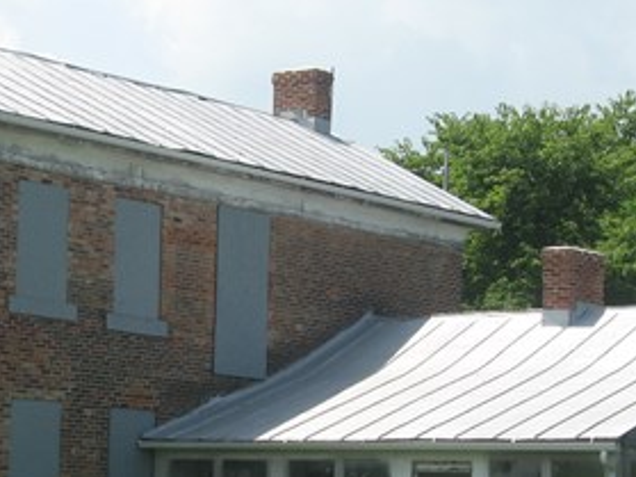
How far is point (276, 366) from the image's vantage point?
2844 centimetres

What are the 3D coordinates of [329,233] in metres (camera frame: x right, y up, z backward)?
(0.15, 0.06, -29.49)

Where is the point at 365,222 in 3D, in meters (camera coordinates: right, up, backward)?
(0.63, 0.21, -30.15)

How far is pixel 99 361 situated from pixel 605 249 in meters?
19.8

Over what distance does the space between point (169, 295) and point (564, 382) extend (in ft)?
15.8

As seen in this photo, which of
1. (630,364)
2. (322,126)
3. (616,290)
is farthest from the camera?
(616,290)

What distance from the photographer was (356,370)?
91.4 feet

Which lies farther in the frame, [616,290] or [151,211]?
[616,290]

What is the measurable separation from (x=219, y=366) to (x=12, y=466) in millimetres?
3700

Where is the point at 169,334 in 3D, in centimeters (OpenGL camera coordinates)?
(-176, -114, -2683)

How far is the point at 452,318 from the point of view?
29109mm

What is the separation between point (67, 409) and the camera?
25384 mm

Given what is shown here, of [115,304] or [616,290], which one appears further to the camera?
[616,290]

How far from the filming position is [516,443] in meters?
23.0

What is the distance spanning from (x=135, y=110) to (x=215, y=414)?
13.8 feet

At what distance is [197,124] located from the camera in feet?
96.4

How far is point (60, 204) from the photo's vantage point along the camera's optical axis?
25417mm

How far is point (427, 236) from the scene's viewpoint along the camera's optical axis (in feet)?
103

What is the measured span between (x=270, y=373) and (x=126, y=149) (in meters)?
3.85

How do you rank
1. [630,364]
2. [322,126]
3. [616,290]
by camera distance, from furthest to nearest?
[616,290] → [322,126] → [630,364]

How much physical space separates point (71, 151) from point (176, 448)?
365 cm

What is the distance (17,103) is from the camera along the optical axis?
25329mm
